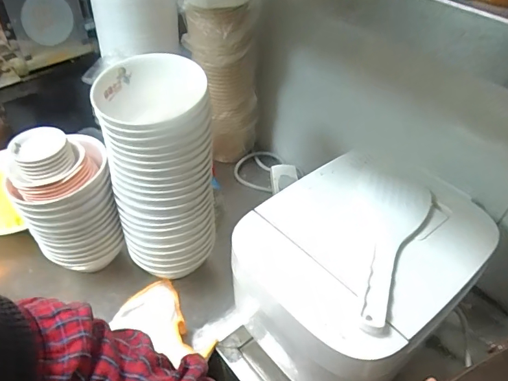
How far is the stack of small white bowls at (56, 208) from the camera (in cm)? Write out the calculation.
Edges: (63, 131), (63, 267)
True size ≈ 20.5 cm
Size in pixels = 267 − 131 = 136 px
Focal length ≈ 420 px
Distance = focal length × true size ÷ size in pixels = 420 × 20.5 ÷ 136 = 63.3 cm
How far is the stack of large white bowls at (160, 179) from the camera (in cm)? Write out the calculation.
Edges: (140, 54), (193, 272)
True size ≈ 32.4 cm
Size in pixels = √((193 − 140)² + (272 − 54)²) = 224 px
Distance = focal length × true size ÷ size in pixels = 420 × 32.4 ÷ 224 = 60.8 cm
